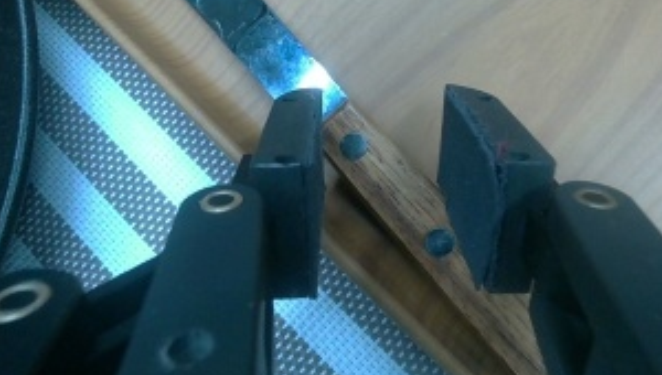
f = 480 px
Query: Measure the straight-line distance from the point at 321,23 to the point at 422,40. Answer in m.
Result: My estimate is 0.028 m.
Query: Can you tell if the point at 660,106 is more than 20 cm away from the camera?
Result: No
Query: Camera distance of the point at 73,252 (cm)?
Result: 13.3 cm from the camera.
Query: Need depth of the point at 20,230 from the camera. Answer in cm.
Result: About 13.5 cm from the camera.
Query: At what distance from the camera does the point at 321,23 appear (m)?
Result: Approximately 0.128 m.
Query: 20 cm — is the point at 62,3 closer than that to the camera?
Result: Yes
